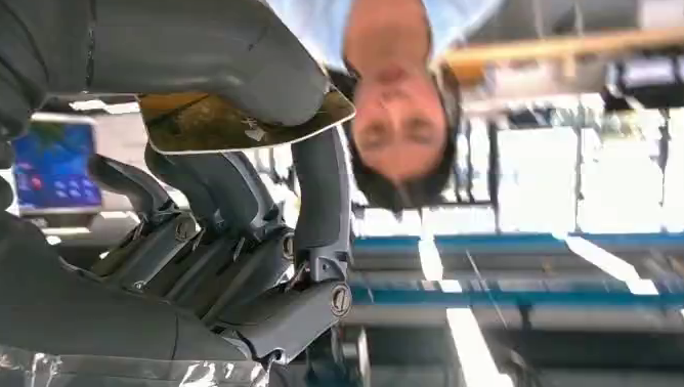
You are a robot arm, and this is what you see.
(1) Not the pixel distance, the real one: how far is the surface at 423,24 from the surface at 410,172 in m?
Solution: 0.218
(2) Let me know the depth of the surface at 358,45. I need it in m.
Solution: 0.674
(3) Let me check the distance from the surface at 429,128 to the surface at 468,7. I need it in m.
Solution: 0.201
(4) Guess how far the surface at 410,172 is from the lens. I need it in m.
Solution: 0.622
(5) Depth reading at the surface at 468,7 in m?
Solution: 0.662
(6) How far from the camera would you say the surface at 334,209 is in m?
Solution: 0.135
(7) The surface at 429,4 to the surface at 334,209, how far in m?
Solution: 0.591
